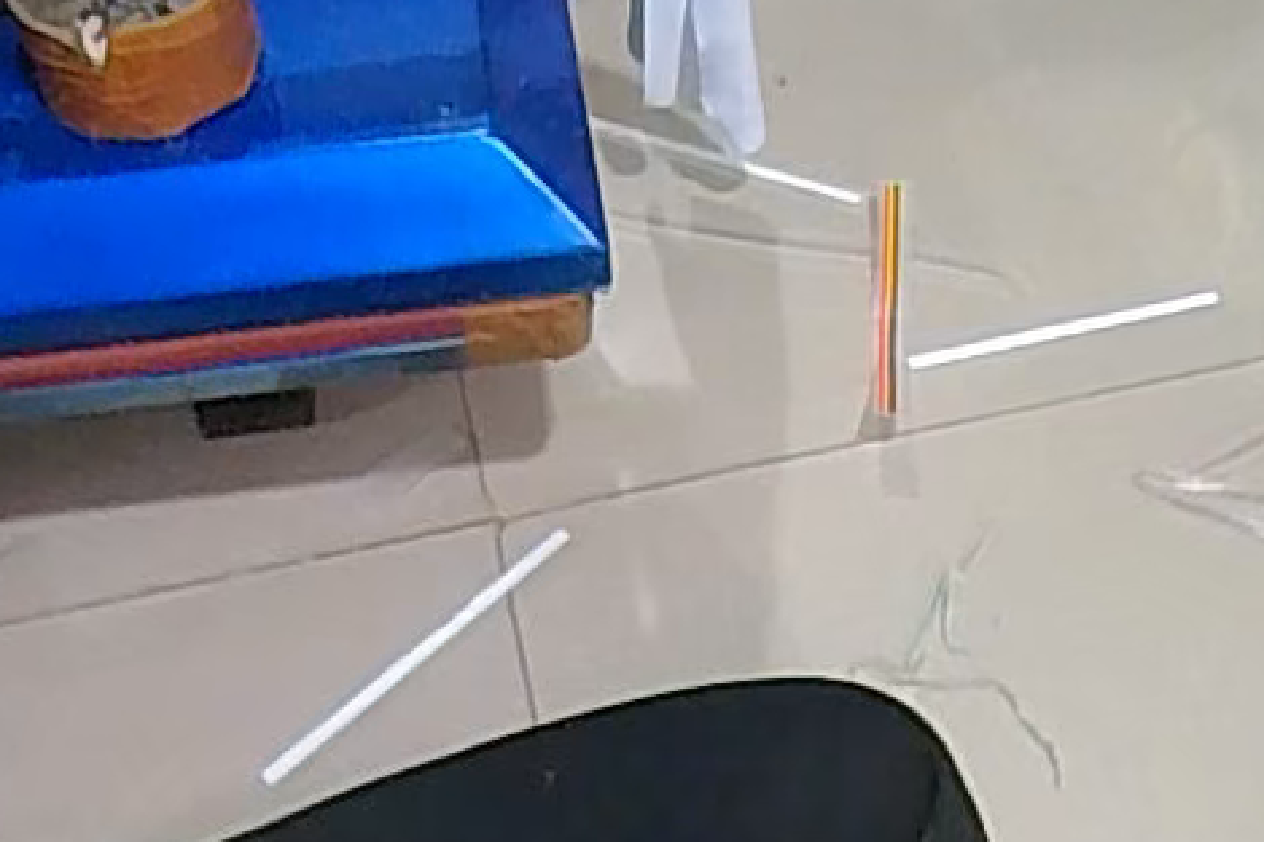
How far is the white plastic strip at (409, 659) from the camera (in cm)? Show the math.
Edges: (264, 783), (570, 532)
True size ~ 16.3 cm
Apparent size = sqrt((570 - 264)**2 + (783 - 532)**2) = 396 px
Focal length ~ 1600 px
Distance from the camera = focal length * true size / apparent size = 1600 * 16.3 / 396 = 65.9 cm
